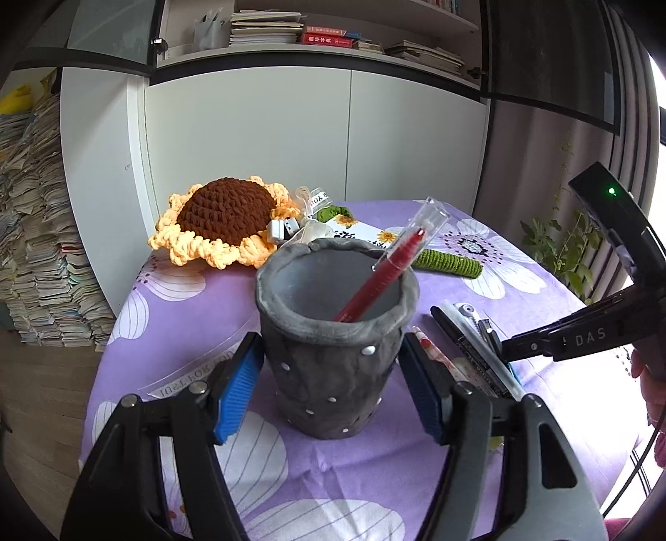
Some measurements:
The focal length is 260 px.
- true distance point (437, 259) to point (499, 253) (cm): 15.9
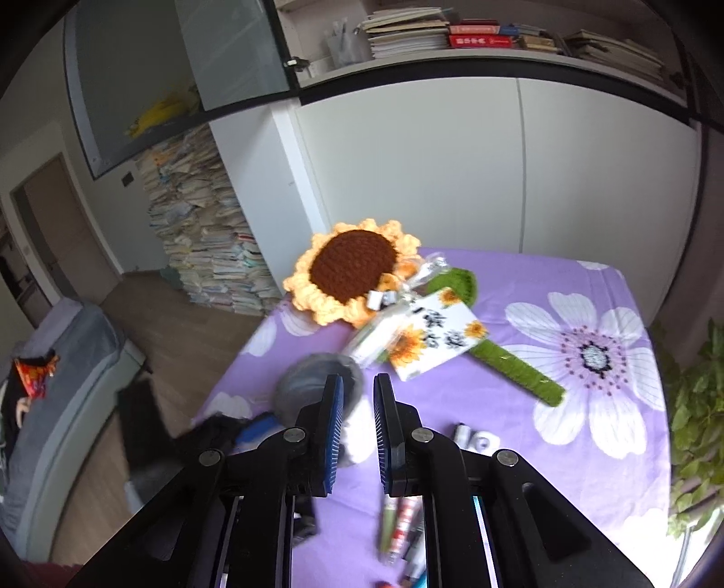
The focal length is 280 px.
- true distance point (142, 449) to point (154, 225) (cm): 156.3
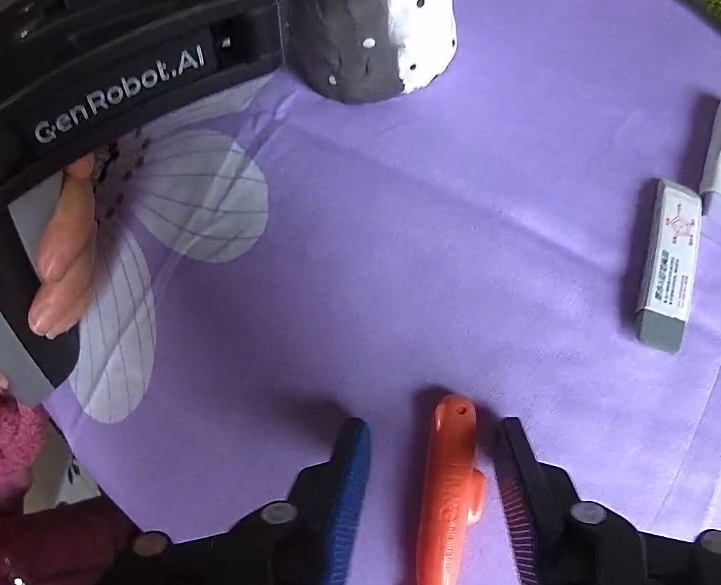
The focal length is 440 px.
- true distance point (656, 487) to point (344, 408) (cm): 9.9
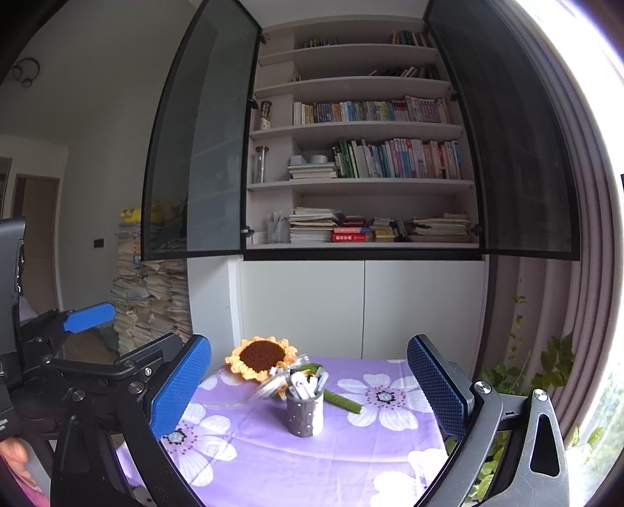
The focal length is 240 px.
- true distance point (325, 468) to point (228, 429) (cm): 21.0
